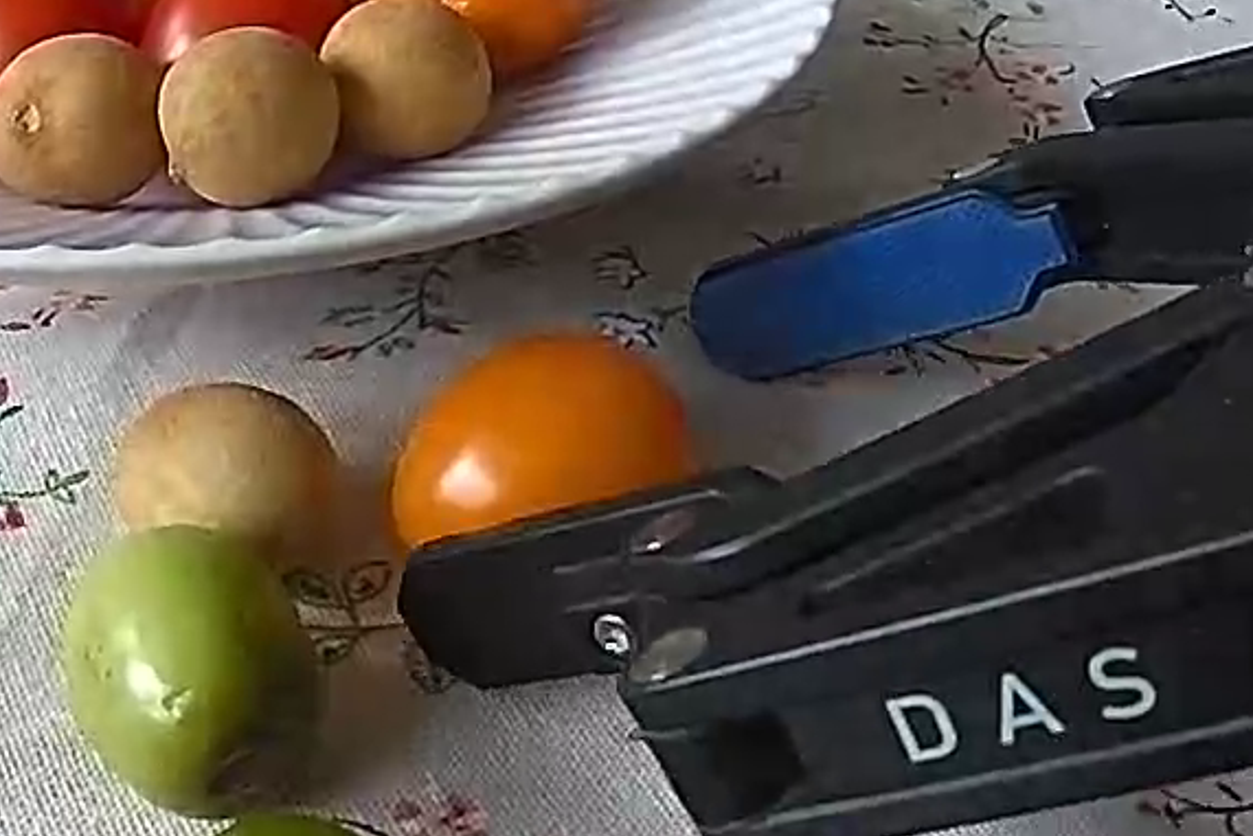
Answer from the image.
**Question:** If the photo is trimmed a little at a time from the bottom, which of the light green fruit at pixel (187, 665) or the longan gets cut off first?
**Answer:** The light green fruit.

**Question:** Which has fewer pixel columns between it and the image's left edge: the longan or the orange tomato at pixel (536, 439)?
**Answer:** The longan.

**Question:** To push the orange tomato at pixel (536, 439) closer to the light green fruit at pixel (187, 665), which way in the camera image should the gripper shove it, left or right?
**Answer:** Left.

**Question:** Which side of the image is free of the longan, left or right?
**Answer:** Right.

